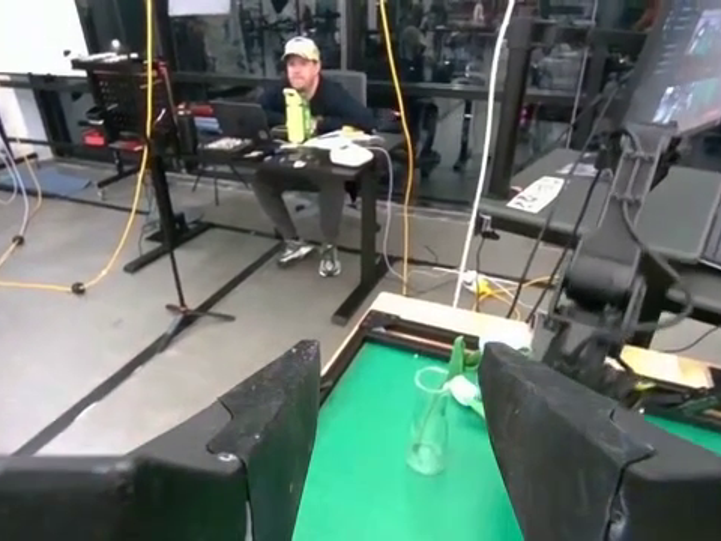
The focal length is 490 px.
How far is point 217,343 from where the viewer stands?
2207 millimetres

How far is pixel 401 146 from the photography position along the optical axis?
2478 mm

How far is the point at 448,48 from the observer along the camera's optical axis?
3244 mm

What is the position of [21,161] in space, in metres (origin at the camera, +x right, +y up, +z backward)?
(-2.992, 0.961, -4.267)

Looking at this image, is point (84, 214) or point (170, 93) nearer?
point (170, 93)

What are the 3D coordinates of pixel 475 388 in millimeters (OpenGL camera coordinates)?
(175, -180, -738)

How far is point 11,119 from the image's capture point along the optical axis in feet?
13.59

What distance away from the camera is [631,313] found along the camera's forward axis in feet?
1.59

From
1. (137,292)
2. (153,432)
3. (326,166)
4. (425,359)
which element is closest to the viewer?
(425,359)

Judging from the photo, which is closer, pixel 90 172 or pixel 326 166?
pixel 326 166

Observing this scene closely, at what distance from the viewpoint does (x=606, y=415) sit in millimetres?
70

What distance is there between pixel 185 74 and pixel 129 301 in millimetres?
2100

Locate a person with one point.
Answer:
[304, 90]

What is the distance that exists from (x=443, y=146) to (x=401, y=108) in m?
0.58

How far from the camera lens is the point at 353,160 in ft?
6.75

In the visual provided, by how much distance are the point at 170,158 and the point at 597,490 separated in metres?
2.50

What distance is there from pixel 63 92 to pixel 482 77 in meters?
3.32

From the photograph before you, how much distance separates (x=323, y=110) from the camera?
286.4 cm
